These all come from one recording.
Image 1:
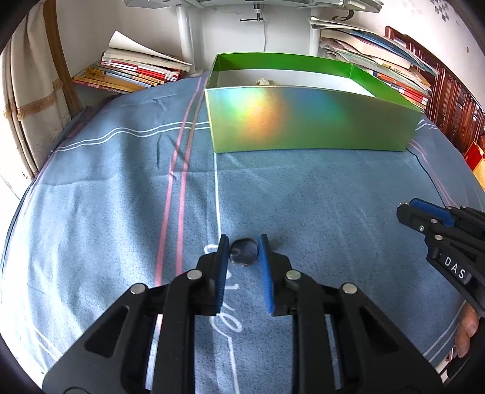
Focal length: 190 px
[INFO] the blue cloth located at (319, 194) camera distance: 15.8cm.
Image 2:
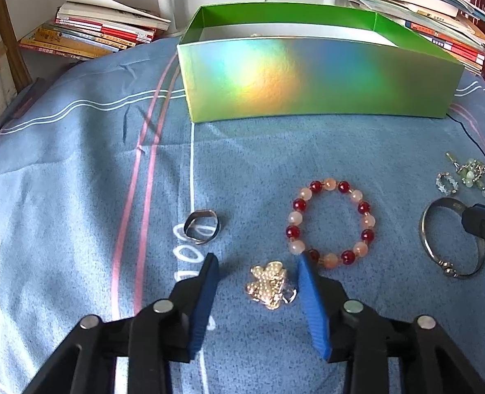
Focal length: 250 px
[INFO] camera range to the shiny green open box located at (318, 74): 17.8cm.
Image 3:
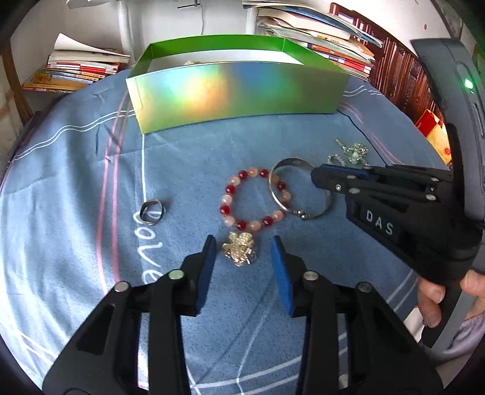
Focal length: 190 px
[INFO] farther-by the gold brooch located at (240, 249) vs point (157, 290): 5.9cm.
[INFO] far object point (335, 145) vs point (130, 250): Point (335, 145).
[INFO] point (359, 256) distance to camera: 13.0cm.
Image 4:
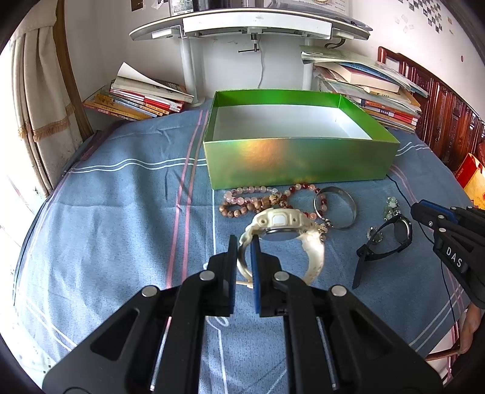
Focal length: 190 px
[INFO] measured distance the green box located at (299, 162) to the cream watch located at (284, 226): 12.1cm.
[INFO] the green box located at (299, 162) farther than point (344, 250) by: 4.1cm.
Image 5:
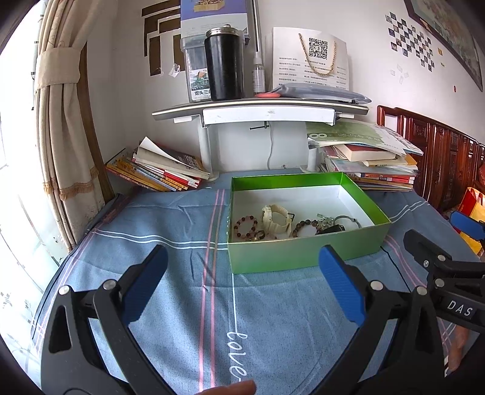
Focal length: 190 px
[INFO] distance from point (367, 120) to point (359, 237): 58.4cm.
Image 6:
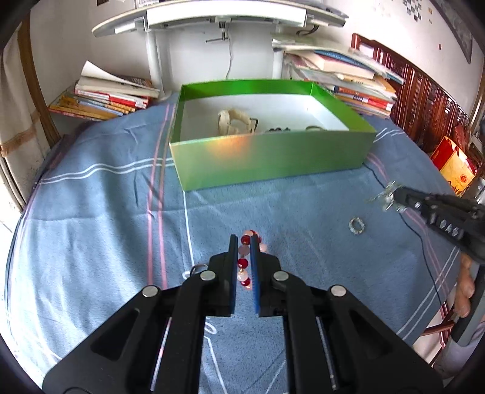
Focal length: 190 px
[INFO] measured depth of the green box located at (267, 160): 21.2cm.
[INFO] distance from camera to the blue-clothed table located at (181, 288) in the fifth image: 25.4cm.
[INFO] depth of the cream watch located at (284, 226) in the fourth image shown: 11.7cm.
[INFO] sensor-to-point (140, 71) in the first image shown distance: 32.1cm.
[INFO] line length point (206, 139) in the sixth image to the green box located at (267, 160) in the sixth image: 7.5cm.
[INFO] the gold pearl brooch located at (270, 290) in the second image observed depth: 11.6cm.
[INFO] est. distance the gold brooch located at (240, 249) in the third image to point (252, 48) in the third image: 37.5cm.
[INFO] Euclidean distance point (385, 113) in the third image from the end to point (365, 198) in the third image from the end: 34.3cm.
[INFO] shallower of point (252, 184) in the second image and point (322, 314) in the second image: Point (322, 314) in the second image.
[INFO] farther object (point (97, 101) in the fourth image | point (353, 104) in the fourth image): Point (97, 101) in the fourth image.
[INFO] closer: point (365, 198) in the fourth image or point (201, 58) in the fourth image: Point (365, 198) in the fourth image.
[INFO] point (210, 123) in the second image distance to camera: 21.1cm.
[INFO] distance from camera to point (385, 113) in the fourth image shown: 36.2cm.
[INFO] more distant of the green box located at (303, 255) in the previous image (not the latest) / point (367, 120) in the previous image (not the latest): Point (367, 120) in the previous image (not the latest).
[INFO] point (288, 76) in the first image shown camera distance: 29.6cm.
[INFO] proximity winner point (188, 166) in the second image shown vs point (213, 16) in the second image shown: Point (188, 166) in the second image shown.
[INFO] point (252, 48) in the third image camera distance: 29.5cm.
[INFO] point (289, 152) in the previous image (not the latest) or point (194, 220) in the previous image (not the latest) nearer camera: Point (194, 220) in the previous image (not the latest).
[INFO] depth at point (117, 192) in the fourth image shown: 24.9cm.
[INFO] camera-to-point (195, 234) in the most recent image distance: 19.0cm.
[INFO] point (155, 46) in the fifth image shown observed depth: 42.8cm.
